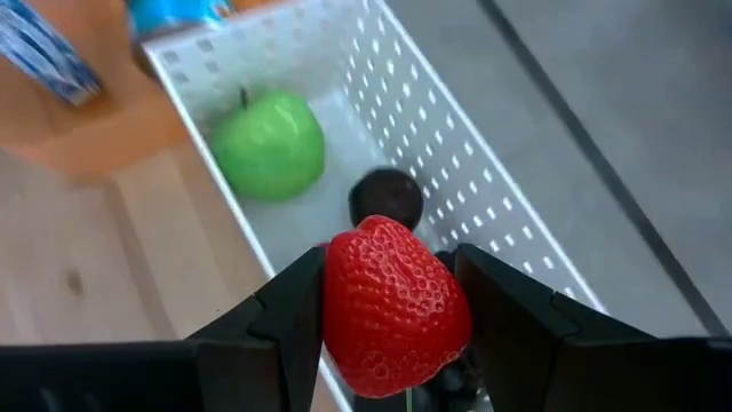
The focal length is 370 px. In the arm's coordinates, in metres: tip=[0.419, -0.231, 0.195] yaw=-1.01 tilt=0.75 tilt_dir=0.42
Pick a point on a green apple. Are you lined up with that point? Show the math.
Green apple: at (267, 145)
Where the gripper would land if it went straight down: (400, 266)
Error right in the image ~ -0.060 m
Error up in the image ~ 0.099 m
Image right, in the arm's axes = (cos(yaw), sin(yaw)) = (cos(-1.01), sin(-1.01)) = (0.532, -0.847)
Image up, in the arm's axes = (-sin(yaw), cos(yaw)) = (0.847, 0.532)
Move = error right * image right + error up * image up = -0.060 * (0.532, -0.847) + 0.099 * (0.847, 0.532) = (0.052, 0.103) m
Target = tip + move = (0.419, -0.231) + (0.052, 0.103) = (0.471, -0.128) m
Distance to move = sqrt(0.052**2 + 0.103**2) = 0.115 m
Lined up (within 0.02 m)? 0.115 >= 0.02, so no
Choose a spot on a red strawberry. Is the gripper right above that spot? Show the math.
Red strawberry: at (394, 308)
Where the gripper would land if it went straight down: (400, 266)
Error right in the image ~ -0.005 m
Error up in the image ~ -0.014 m
Image right, in the arm's axes = (cos(yaw), sin(yaw)) = (cos(-1.01), sin(-1.01)) = (0.532, -0.847)
Image up, in the arm's axes = (-sin(yaw), cos(yaw)) = (0.847, 0.532)
Move = error right * image right + error up * image up = -0.005 * (0.532, -0.847) + (-0.014) * (0.847, 0.532) = (-0.015, -0.003) m
Target = tip + move = (0.419, -0.231) + (-0.015, -0.003) = (0.404, -0.234) m
Distance to move = sqrt((-0.015)**2 + (-0.003)**2) = 0.015 m
Lined up (within 0.02 m)? 0.015 < 0.02, so yes
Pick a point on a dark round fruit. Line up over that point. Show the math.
Dark round fruit: at (387, 197)
Where the gripper would land if it went straight down: (400, 266)
Error right in the image ~ 0.023 m, ignoring height (the point only appears left of the landing spot because of the viewpoint)
Error up in the image ~ 0.080 m
Image right, in the arm's axes = (cos(yaw), sin(yaw)) = (cos(-1.01), sin(-1.01)) = (0.532, -0.847)
Image up, in the arm's axes = (-sin(yaw), cos(yaw)) = (0.847, 0.532)
Move = error right * image right + error up * image up = 0.023 * (0.532, -0.847) + 0.080 * (0.847, 0.532) = (0.080, 0.023) m
Target = tip + move = (0.419, -0.231) + (0.080, 0.023) = (0.499, -0.208) m
Distance to move = sqrt(0.080**2 + 0.023**2) = 0.083 m
Lined up before the move (within 0.02 m)? 0.083 >= 0.02, so no
